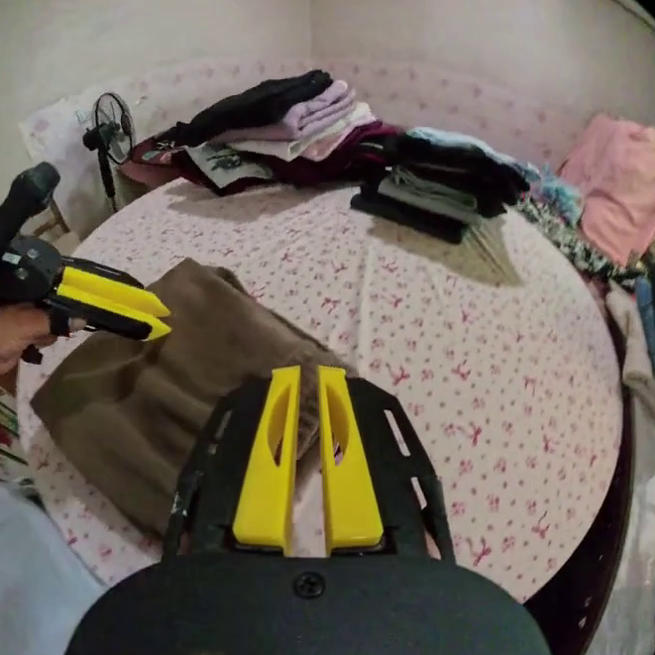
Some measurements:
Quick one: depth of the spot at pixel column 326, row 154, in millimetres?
609
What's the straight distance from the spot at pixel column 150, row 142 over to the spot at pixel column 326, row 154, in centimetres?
163.8
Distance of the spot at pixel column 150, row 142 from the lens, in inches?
55.8
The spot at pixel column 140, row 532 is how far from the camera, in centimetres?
18.0
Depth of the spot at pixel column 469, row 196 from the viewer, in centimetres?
49.1
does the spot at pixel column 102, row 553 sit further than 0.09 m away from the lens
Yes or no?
Yes
